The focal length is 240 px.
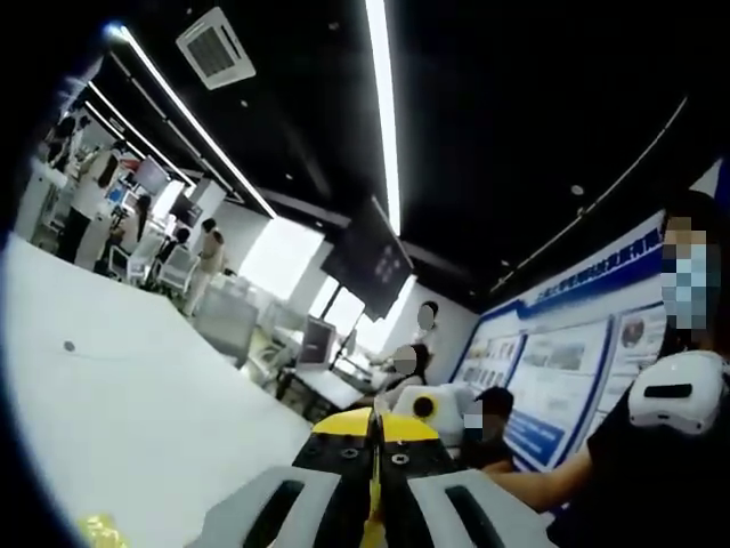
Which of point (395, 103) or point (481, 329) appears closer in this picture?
point (395, 103)

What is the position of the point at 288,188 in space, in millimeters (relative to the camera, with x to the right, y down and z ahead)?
(-1688, -2066, 4007)

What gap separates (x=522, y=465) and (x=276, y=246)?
5.867 metres

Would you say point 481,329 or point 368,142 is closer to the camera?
point 368,142

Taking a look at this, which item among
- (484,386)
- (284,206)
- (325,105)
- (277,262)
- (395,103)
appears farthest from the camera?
(277,262)

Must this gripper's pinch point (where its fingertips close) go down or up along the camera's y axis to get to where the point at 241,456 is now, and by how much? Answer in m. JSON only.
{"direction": "down", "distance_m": 0.301}

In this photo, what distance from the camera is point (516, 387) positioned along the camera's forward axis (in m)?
1.877

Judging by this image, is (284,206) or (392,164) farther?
(284,206)

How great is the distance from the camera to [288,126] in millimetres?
2106

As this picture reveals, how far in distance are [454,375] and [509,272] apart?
79.87 inches

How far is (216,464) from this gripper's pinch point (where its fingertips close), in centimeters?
46.2

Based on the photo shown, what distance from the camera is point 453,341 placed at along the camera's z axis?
14.447 ft

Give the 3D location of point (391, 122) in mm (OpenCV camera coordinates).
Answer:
(108, -1328, 1473)

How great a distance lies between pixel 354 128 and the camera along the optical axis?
6.779 ft

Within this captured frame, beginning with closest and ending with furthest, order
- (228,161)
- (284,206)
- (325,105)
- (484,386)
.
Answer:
(325,105), (484,386), (228,161), (284,206)

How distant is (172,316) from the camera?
80.4 cm

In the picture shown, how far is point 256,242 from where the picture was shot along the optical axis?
17.430 feet

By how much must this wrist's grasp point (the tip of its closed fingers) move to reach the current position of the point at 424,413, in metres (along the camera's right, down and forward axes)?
(0.048, 0.061, 0.088)

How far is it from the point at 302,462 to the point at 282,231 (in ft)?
19.808

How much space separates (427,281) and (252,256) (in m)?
4.088

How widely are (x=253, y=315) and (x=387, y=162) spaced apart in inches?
66.83

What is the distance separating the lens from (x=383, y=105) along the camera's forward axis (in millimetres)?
1335

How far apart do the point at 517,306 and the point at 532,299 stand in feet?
1.318

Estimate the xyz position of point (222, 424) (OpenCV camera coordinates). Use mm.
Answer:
(-388, 315, 456)

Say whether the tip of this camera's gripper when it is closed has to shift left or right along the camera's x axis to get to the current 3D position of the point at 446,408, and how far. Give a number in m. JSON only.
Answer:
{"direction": "right", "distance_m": 0.069}

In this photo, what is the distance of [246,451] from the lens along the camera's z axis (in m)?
0.418

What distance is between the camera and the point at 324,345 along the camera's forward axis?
1.124 metres
